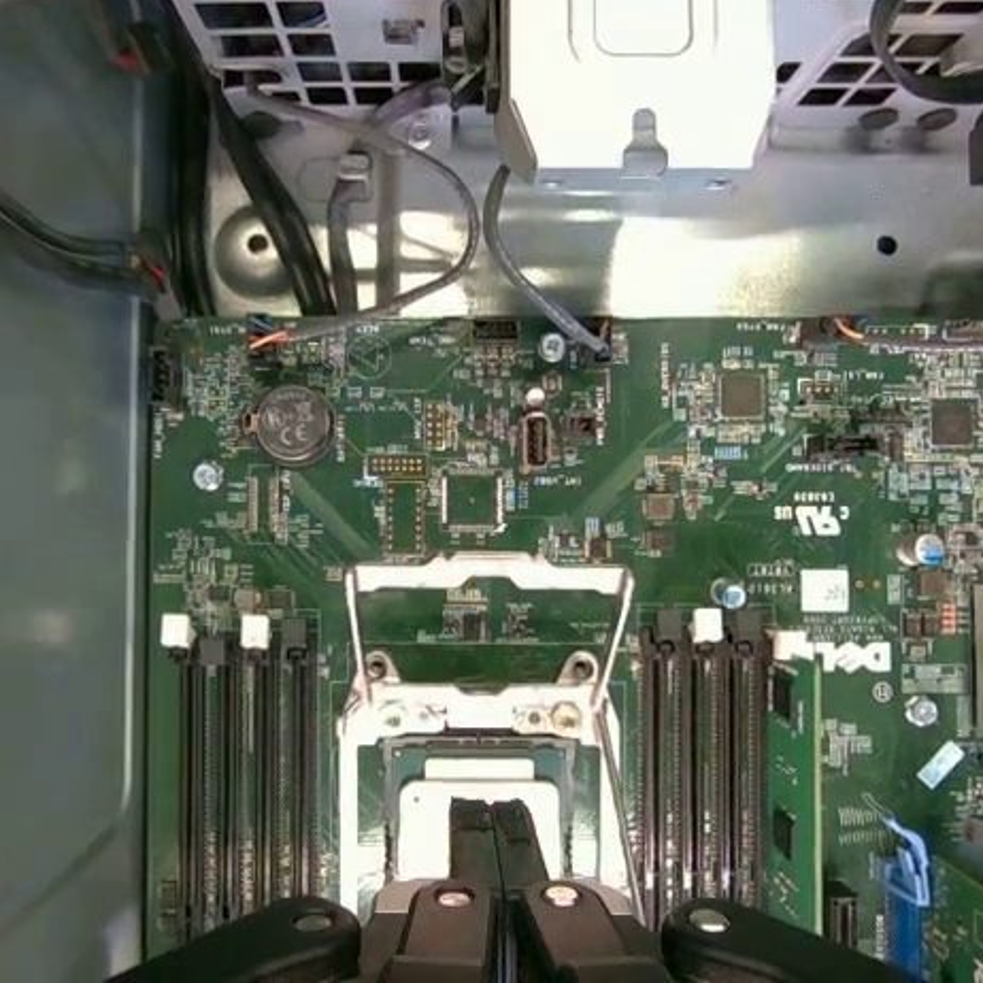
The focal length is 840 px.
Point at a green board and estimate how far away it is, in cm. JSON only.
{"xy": [767, 460], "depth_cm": 23.0}
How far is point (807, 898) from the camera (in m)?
0.20
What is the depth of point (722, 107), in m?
0.15
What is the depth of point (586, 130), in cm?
15.1
